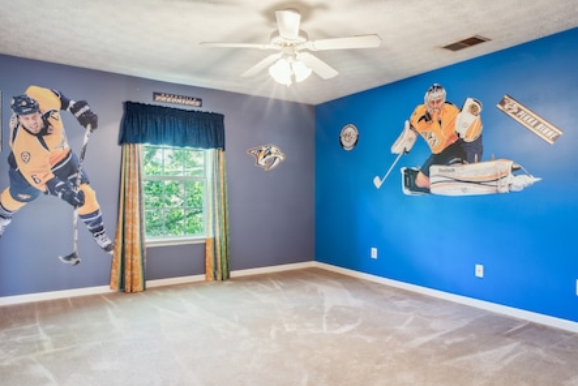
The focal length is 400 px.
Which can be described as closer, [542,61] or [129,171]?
[542,61]

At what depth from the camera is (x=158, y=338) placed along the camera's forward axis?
121 inches

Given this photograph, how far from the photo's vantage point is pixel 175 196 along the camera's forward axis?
511 centimetres

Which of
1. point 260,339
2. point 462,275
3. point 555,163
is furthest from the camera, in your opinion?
point 462,275

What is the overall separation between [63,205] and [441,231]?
425cm

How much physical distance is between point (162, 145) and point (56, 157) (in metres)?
1.21

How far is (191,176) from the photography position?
520 cm

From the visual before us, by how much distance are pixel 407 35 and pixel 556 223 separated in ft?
6.96

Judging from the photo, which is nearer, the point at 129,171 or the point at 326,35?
the point at 326,35

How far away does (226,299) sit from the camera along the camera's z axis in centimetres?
427

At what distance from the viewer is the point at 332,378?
250 centimetres

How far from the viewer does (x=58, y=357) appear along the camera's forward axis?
2.65m

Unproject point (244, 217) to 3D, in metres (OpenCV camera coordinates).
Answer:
(-0.64, 0.35, 5.60)

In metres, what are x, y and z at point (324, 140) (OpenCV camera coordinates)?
(0.52, -0.81, 6.16)

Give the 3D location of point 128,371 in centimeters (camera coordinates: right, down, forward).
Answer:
(-105, 117, 250)

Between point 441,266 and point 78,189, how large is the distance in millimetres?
4178

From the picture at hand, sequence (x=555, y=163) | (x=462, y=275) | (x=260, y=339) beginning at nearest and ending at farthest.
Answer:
1. (x=260, y=339)
2. (x=555, y=163)
3. (x=462, y=275)

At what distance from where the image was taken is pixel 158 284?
4775mm

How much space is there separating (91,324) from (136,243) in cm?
129

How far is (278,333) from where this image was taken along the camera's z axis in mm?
3274

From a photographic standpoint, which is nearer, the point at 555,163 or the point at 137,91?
the point at 555,163

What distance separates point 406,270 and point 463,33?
106 inches

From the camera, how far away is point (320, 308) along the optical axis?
4030 mm
